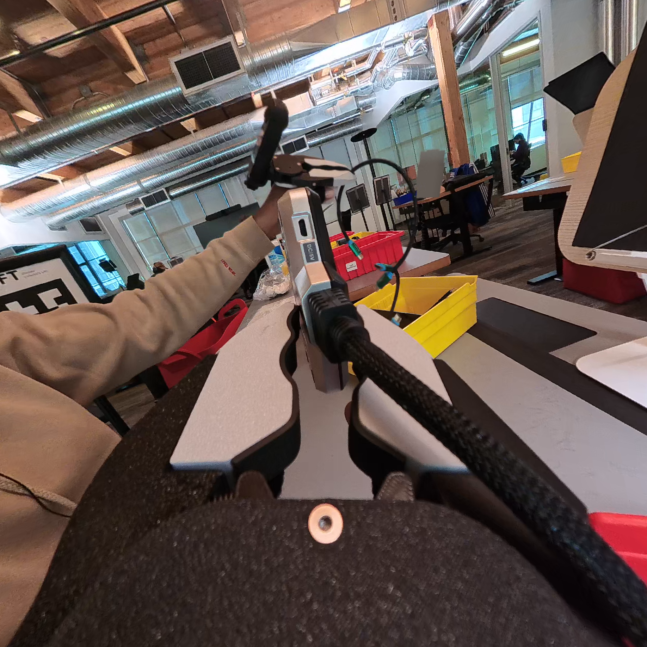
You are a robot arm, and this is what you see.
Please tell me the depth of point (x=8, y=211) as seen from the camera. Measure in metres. about 4.518 metres
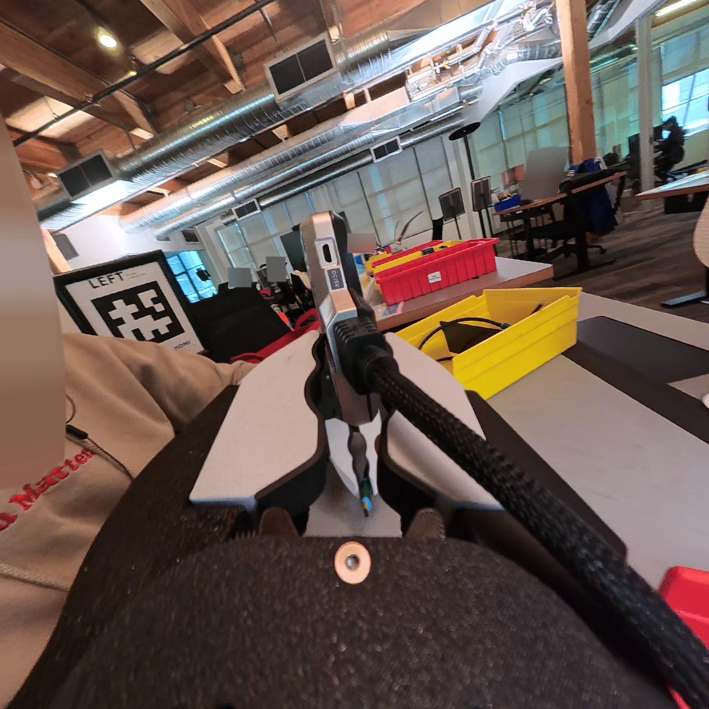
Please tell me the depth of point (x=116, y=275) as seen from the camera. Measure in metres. about 0.723 metres
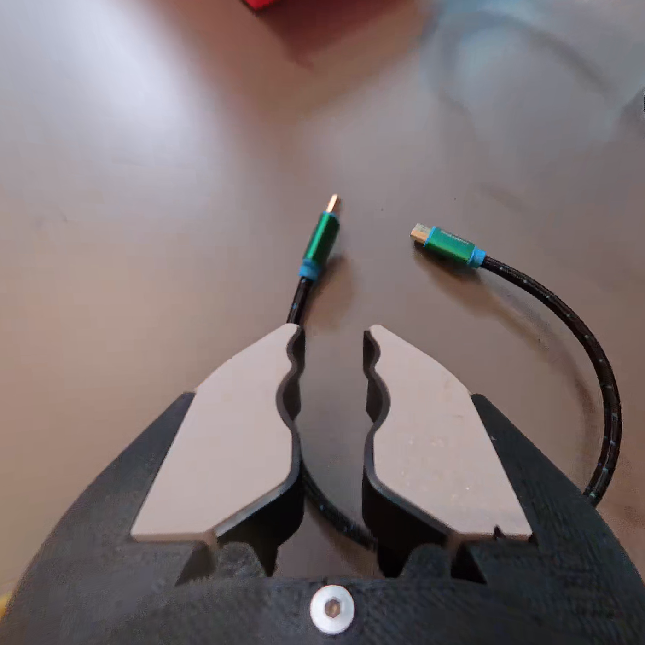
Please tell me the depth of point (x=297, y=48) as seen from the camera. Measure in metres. about 0.246 metres
